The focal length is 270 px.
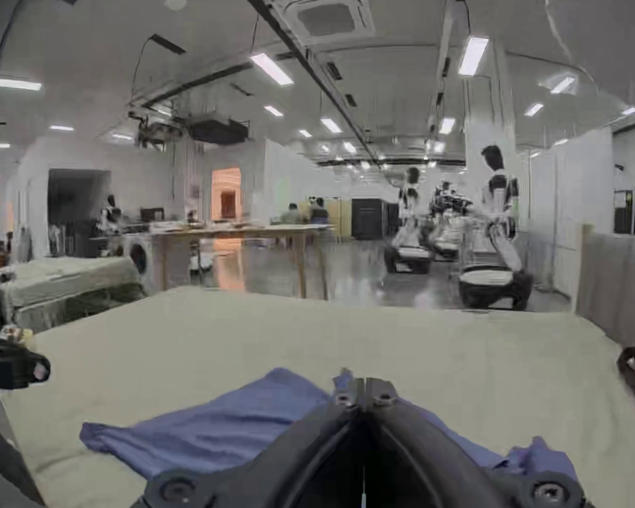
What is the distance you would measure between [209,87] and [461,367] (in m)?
9.316

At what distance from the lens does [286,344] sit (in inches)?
30.18

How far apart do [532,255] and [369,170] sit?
6184 millimetres

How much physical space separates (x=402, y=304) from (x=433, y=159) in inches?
271.37

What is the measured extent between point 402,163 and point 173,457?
9113 mm

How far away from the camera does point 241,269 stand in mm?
4734

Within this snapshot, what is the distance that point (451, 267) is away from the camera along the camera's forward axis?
4.053 m

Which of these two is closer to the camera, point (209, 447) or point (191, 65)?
point (209, 447)

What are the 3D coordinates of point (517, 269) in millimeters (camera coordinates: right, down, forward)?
(1818, 125, 2016)

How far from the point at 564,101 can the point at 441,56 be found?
4.715 metres

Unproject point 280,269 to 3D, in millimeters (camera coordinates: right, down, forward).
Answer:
(-656, 264, 4761)

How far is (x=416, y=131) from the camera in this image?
791.7cm

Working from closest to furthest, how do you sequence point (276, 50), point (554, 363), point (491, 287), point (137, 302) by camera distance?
point (554, 363) → point (137, 302) → point (491, 287) → point (276, 50)

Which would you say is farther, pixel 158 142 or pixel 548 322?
pixel 158 142

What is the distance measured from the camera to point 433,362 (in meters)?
0.602

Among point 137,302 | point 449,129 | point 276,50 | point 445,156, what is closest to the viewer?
point 137,302

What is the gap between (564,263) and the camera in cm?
211.9

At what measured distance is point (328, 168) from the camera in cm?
895.8

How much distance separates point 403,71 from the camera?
6.137m

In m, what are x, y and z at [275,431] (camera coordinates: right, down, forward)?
(-0.084, 0.298, 0.399)

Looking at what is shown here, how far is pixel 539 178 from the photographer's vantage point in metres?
2.673

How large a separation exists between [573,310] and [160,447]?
1.386 metres

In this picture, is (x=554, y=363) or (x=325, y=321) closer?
(x=554, y=363)
